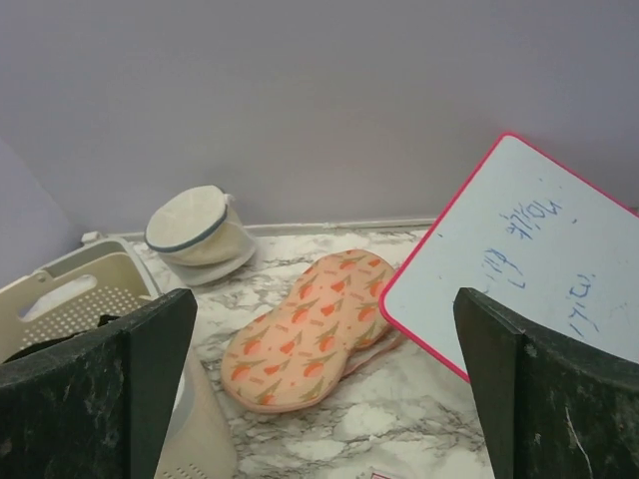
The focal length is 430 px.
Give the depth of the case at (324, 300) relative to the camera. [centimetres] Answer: Approximately 65.8 centimetres
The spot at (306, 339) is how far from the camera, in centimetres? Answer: Approximately 62.7 centimetres
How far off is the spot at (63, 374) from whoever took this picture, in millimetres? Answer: Approximately 80 millimetres
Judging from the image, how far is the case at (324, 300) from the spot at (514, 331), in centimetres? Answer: Approximately 56.6 centimetres
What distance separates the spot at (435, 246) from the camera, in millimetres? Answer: Approximately 522 millimetres
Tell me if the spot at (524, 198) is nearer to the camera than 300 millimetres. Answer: No
